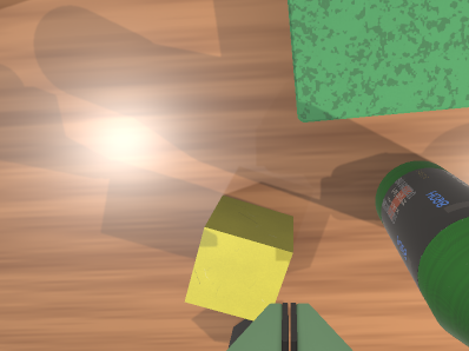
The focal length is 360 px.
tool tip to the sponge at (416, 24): 5 inches
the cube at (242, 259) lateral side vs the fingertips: Left
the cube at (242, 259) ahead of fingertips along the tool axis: 1 inch
